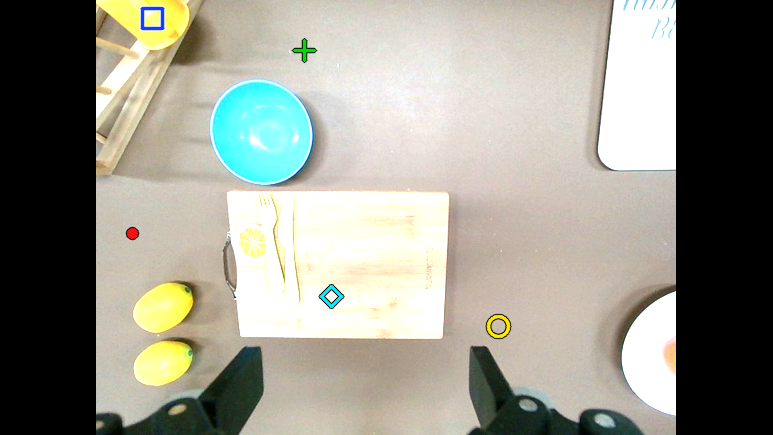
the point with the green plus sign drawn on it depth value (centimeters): 49.0
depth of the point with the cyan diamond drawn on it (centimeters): 55.1
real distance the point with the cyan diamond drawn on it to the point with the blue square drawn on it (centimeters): 42.1
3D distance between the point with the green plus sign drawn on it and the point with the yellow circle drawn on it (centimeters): 51.5
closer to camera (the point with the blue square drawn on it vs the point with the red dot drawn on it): point with the blue square drawn on it
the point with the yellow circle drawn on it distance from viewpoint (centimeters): 57.5
